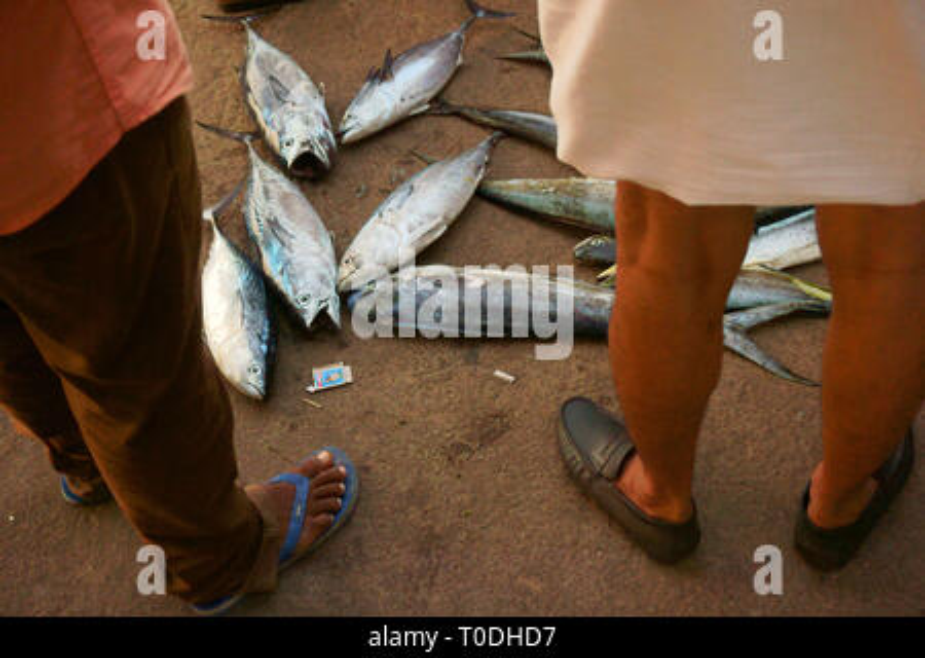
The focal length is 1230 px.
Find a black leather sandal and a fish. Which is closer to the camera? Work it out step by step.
Black leather sandal: at (599, 476), depth ≈ 158.8 cm
Fish: at (521, 307), depth ≈ 185.0 cm
Comparison: 158.8 < 185.0
Closer: black leather sandal
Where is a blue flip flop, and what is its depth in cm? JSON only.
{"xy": [299, 523], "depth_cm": 158.7}
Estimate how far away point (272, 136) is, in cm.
217.7
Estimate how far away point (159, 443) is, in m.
1.325
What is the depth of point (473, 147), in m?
2.155
